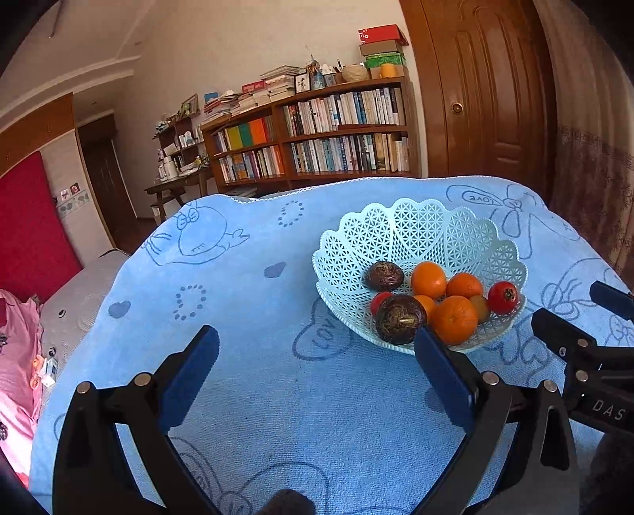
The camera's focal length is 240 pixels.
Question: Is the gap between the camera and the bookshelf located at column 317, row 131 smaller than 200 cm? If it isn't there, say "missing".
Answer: Yes.

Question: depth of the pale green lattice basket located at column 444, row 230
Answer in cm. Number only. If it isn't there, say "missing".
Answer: 27.7

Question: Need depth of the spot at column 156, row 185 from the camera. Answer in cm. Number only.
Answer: 215.6

